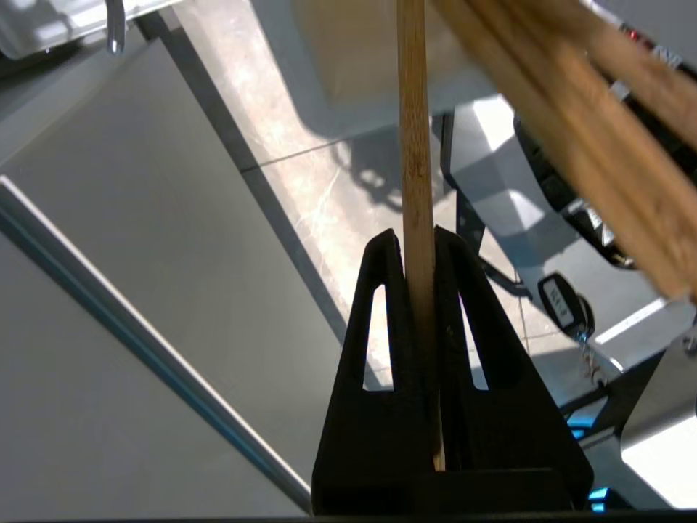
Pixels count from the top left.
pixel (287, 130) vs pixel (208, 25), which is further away pixel (287, 130)
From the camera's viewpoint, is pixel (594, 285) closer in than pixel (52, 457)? no
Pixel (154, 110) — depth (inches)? 21.3 inches
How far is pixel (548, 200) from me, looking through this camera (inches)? 21.6 inches
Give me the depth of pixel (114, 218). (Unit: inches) 17.1 inches
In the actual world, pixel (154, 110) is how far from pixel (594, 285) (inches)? 23.4 inches
